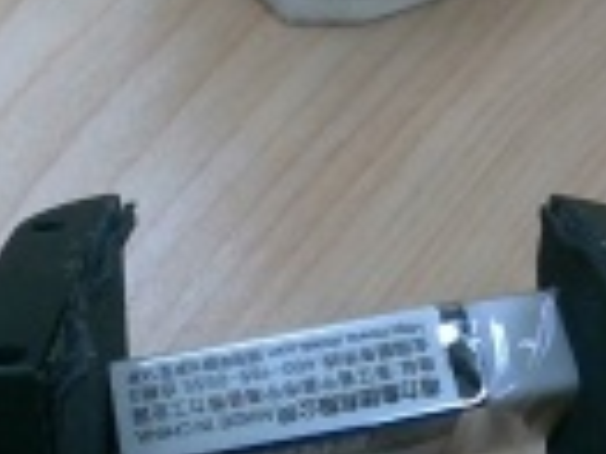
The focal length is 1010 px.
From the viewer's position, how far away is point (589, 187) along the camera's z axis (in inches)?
5.69

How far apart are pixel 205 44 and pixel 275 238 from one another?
3.7 centimetres

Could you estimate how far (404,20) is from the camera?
0.161 m

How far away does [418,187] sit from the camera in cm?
14.3

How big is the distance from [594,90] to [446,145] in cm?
2.6

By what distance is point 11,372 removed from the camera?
0.070 metres

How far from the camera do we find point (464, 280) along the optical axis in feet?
0.443

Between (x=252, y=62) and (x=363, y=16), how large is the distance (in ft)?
0.062

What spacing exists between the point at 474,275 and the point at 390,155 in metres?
0.022

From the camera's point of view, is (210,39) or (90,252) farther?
(210,39)

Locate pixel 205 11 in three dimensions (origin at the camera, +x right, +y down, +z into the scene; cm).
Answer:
(-1.5, -3.3, 16.0)

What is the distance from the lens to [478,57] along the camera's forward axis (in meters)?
0.158

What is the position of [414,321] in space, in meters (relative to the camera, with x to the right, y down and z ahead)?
(0.010, 0.008, 0.087)

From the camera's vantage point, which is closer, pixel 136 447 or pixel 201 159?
pixel 136 447

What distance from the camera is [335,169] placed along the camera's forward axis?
14.4 centimetres

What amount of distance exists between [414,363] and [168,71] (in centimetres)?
8.1

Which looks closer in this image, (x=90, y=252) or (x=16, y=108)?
(x=90, y=252)

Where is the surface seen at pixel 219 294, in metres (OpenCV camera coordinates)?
(-0.011, 0.009, 0.132)

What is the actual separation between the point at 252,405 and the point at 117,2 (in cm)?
9.5

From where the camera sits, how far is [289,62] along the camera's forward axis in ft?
0.509

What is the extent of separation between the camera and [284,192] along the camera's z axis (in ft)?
0.464
